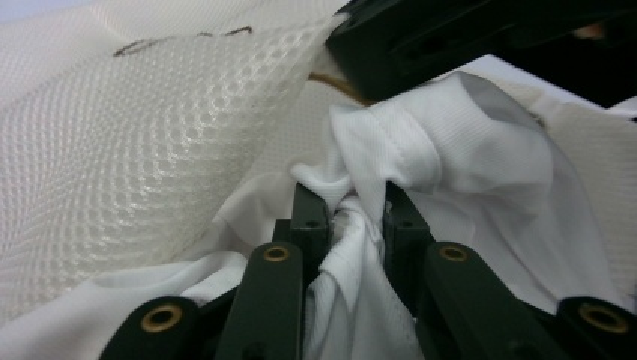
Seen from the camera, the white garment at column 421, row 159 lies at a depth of 0.084 m.
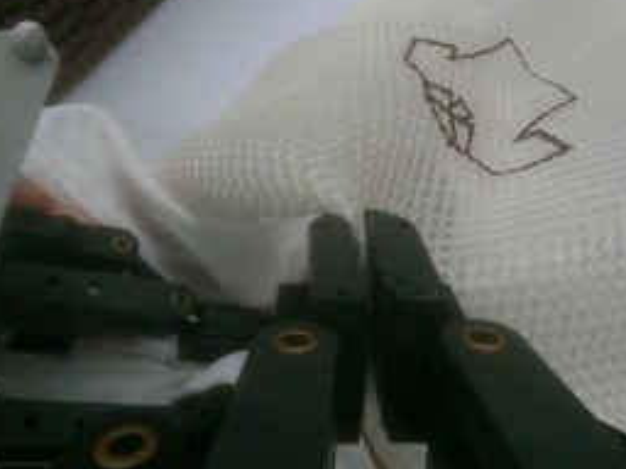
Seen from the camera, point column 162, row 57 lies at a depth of 0.305 m.
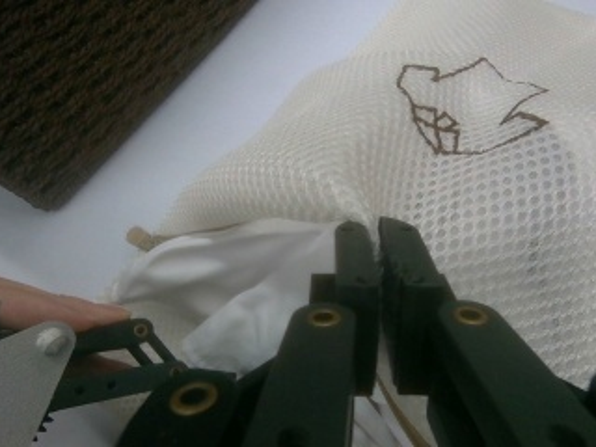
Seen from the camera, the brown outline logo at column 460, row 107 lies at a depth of 0.179 m.
